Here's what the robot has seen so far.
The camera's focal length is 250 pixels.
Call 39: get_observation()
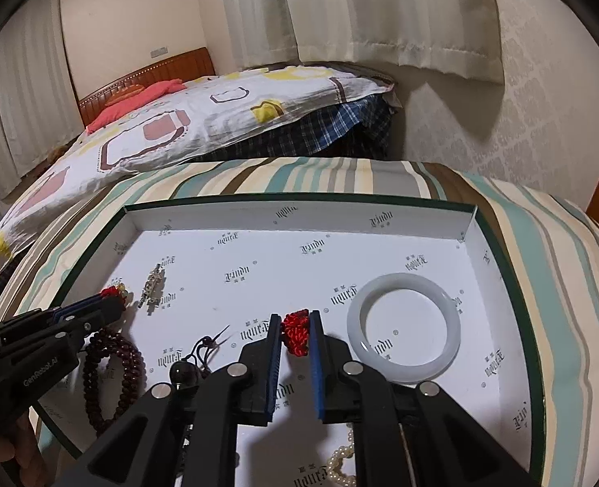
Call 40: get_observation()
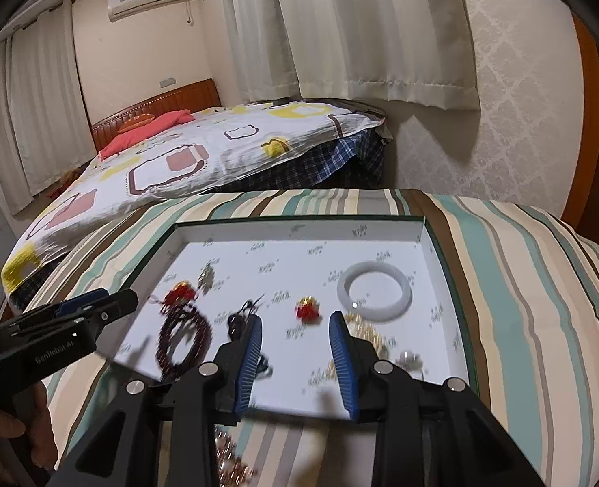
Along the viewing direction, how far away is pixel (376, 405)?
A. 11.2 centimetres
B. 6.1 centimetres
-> B
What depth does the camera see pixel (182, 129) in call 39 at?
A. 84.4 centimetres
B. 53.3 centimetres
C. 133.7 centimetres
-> B
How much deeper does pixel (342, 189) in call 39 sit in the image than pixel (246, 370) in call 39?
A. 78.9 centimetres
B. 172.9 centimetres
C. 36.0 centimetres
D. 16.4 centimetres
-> D
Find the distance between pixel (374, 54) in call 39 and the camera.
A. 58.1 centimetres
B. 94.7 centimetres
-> A
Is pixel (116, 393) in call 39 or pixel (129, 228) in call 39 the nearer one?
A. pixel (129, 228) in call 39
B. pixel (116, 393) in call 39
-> B
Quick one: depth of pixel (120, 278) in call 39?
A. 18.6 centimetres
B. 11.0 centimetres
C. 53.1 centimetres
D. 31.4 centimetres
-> A
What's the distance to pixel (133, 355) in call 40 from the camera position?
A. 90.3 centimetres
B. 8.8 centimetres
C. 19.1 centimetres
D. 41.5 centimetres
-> C
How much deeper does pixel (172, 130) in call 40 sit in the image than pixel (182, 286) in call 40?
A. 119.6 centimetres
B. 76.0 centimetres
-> A
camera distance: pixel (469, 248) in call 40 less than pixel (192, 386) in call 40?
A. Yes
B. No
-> B
